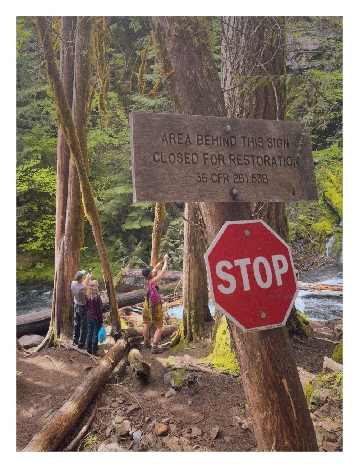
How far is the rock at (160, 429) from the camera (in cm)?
307.2
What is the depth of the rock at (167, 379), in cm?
385.7
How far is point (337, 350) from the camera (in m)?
3.721
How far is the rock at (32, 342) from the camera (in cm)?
559.8
